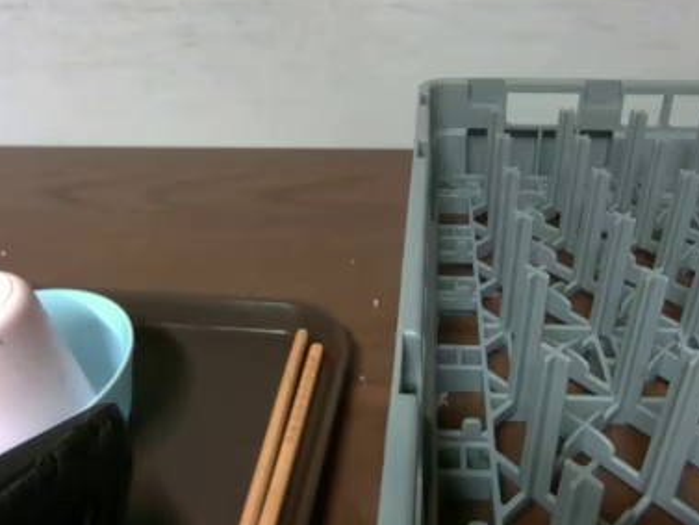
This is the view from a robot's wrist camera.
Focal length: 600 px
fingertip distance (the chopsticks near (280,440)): 0.218 m
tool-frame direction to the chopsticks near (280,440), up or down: down
